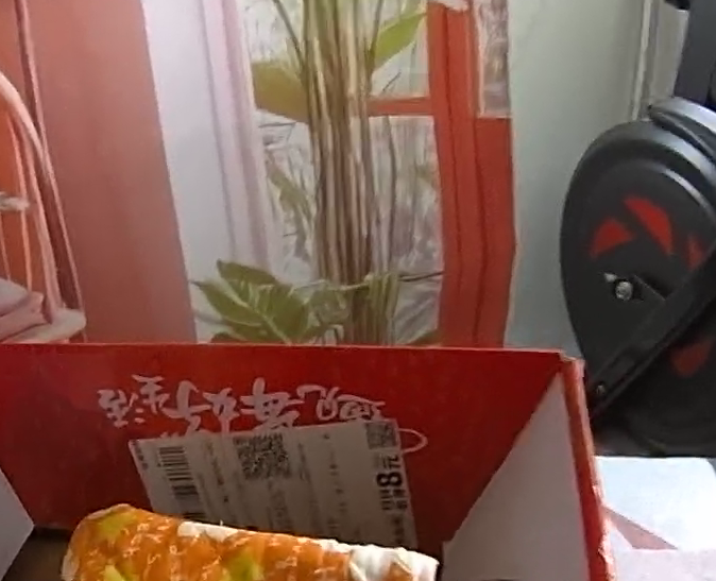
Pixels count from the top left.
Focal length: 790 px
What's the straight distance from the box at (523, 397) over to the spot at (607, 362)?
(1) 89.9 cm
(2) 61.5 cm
(1) 89.9 cm
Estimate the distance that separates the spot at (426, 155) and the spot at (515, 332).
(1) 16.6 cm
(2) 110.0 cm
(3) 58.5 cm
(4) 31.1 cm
(3) 58.5 cm
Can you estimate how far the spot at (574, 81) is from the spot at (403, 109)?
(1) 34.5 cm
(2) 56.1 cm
(2) 56.1 cm
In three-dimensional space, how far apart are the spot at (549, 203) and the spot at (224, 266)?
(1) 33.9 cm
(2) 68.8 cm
(2) 68.8 cm
